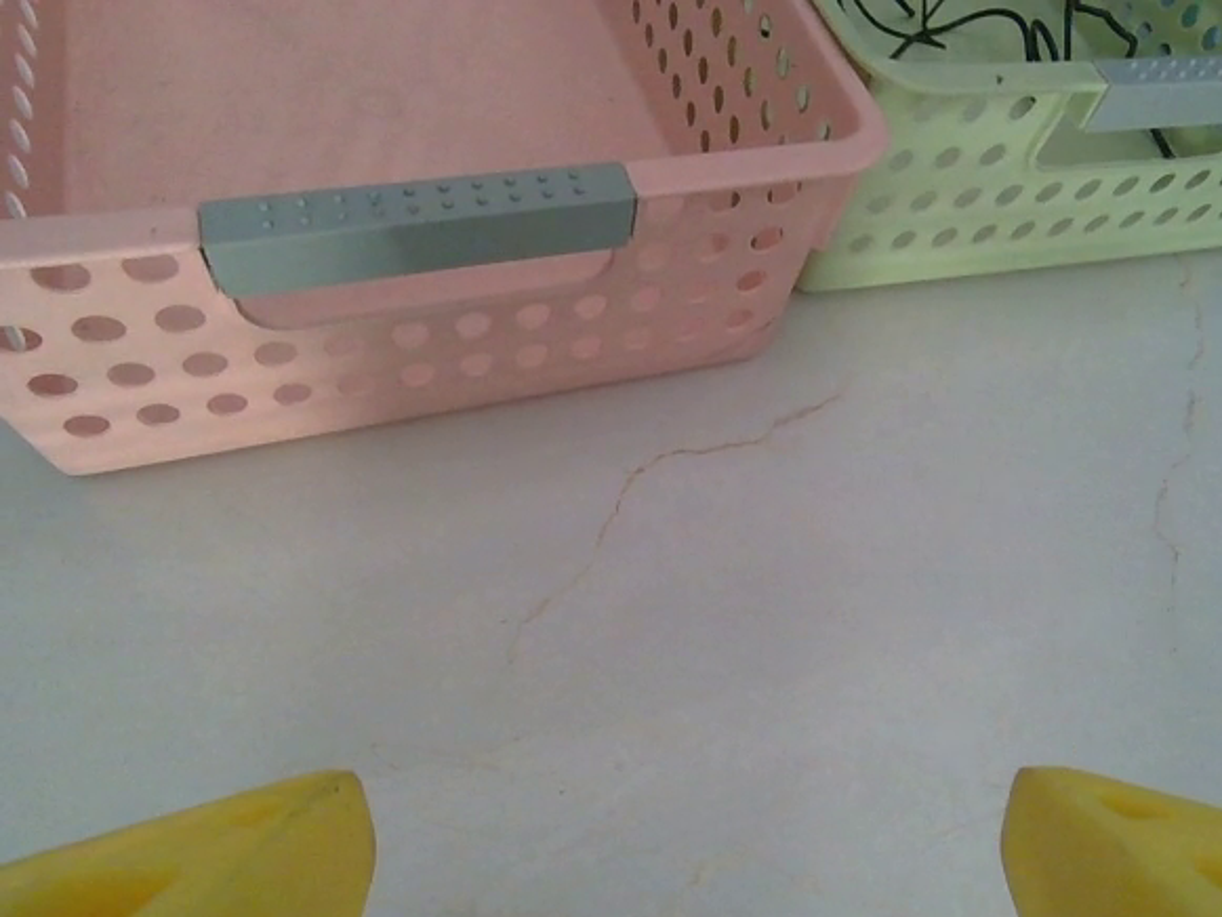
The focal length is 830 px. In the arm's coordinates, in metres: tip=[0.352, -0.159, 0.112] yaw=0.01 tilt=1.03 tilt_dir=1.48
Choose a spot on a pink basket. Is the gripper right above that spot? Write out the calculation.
Pink basket: pixel (127, 400)
Where the gripper would land: (617, 912)
Offset right in the image ≈ -0.115 m
Offset up in the image ≈ 0.096 m
Image right, in the arm's axes = (cos(yaw), sin(yaw)) = (cos(0.01), sin(0.01)) = (1.000, 0.010)
Image up, in the arm's axes = (-sin(yaw), cos(yaw)) = (-0.010, 1.000)
Move = offset right * image right + offset up * image up = -0.115 * (1.000, 0.010) + 0.096 * (-0.010, 1.000) = (-0.116, 0.095) m
Target = tip + move = (0.352, -0.159) + (-0.116, 0.095) = (0.236, -0.064) m
Length of the move = sqrt((-0.116)^2 + 0.095^2) = 0.150 m
Lined up (within 0.02 m)? 0.150 >= 0.02, so no
